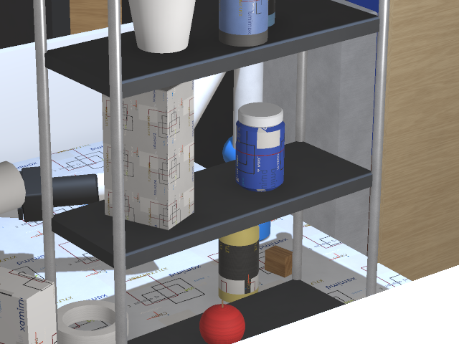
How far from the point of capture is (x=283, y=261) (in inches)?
93.12

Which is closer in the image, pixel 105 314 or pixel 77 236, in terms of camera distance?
pixel 77 236

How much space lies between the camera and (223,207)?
2029 mm

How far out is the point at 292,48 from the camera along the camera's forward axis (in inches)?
77.35

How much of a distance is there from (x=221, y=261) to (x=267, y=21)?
18.10 inches

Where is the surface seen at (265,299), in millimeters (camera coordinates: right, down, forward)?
(51, 183, 2270)

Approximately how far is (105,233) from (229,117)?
1.748 metres

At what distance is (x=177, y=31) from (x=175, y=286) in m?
0.556

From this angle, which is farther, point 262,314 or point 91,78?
point 262,314

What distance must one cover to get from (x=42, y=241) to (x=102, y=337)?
1.204 ft

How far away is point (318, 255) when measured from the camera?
8.023 feet

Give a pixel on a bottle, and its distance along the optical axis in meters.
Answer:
(238, 264), 2.271 meters

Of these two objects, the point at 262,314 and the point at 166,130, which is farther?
the point at 262,314

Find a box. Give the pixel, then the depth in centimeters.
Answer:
(154,155), 193.4 centimeters

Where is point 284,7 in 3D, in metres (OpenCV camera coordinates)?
(0.073, -0.218, 2.092)

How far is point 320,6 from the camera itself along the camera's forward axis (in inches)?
82.66

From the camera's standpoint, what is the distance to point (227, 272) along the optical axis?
2.280 m

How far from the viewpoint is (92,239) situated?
6.355 feet

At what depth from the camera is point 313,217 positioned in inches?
138.72
